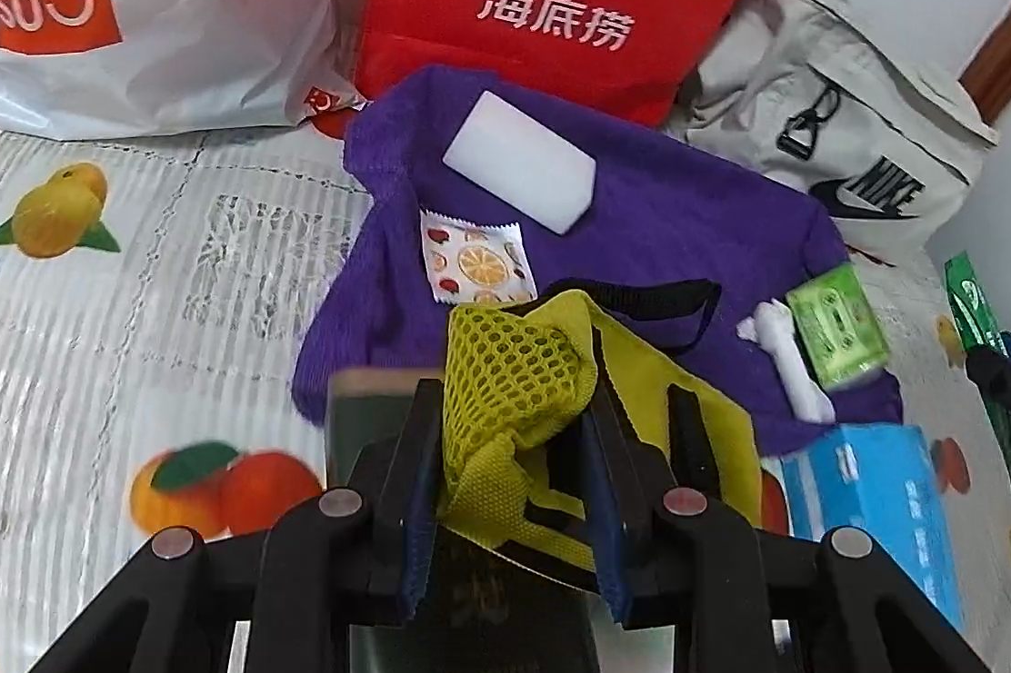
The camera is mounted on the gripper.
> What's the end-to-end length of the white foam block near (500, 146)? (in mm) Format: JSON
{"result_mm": 83}
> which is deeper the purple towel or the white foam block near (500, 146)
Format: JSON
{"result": "purple towel"}
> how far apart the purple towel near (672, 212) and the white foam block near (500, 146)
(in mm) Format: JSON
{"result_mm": 146}
